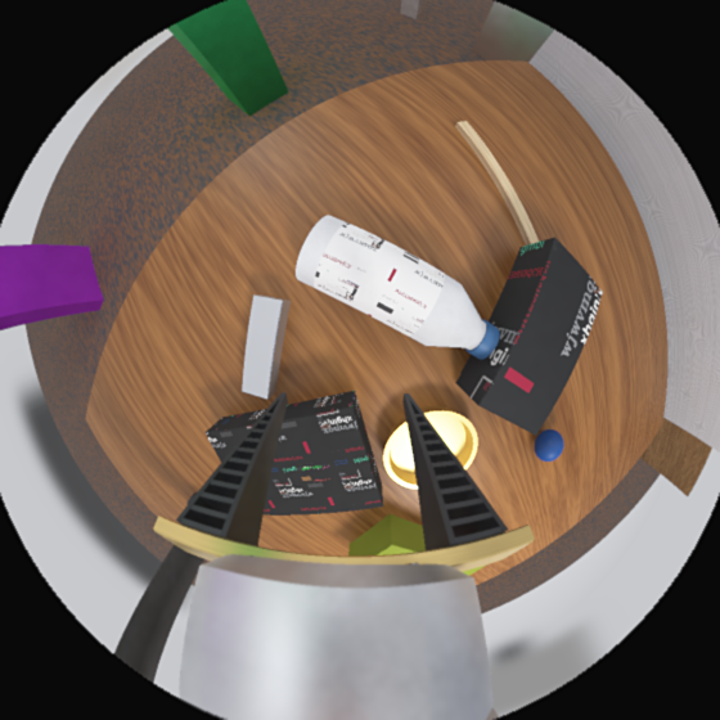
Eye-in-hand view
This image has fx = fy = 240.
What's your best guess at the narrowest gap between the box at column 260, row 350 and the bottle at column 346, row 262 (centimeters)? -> 2.2
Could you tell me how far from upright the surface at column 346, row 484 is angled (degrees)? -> 90
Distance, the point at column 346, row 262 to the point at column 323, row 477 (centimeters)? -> 18.3
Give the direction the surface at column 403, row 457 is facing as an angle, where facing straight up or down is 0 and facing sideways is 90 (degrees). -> 0
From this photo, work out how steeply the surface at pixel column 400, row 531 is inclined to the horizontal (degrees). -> 90
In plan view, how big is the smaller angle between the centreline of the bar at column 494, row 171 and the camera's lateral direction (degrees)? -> 64
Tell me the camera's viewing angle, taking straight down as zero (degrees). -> 14
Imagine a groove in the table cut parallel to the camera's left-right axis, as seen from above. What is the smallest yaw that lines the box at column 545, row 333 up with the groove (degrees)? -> 64
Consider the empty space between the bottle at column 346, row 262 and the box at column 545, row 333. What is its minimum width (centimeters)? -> 0.5
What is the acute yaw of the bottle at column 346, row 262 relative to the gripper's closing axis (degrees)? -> 27
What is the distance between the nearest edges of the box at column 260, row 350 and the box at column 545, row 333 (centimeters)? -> 16.5
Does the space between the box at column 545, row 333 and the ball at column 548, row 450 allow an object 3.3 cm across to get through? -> yes
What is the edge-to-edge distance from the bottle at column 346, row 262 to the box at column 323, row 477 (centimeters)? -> 6.8
